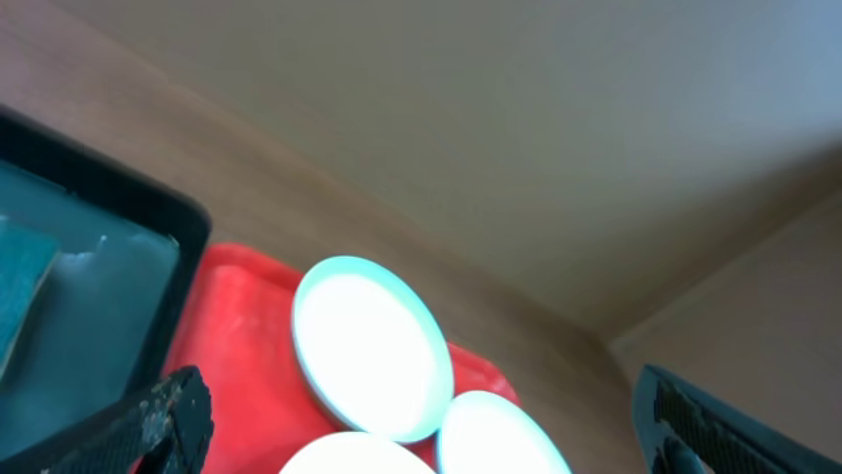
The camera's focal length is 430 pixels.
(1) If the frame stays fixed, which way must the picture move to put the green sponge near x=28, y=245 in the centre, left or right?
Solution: right
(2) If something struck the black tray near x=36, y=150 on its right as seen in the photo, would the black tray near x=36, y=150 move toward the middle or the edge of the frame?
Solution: the edge
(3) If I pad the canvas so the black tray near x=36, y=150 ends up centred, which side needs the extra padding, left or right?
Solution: left
